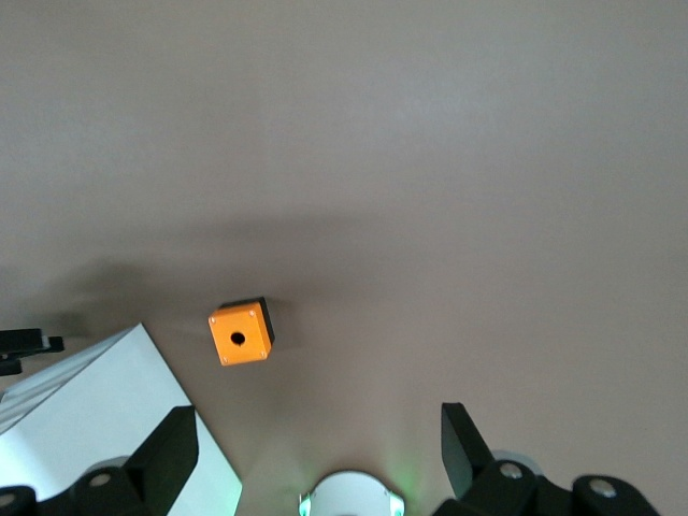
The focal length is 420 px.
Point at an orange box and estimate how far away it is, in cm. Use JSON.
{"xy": [240, 325], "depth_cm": 60.7}
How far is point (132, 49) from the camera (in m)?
0.575
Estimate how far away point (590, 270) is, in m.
0.629
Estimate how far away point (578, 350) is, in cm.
66.3
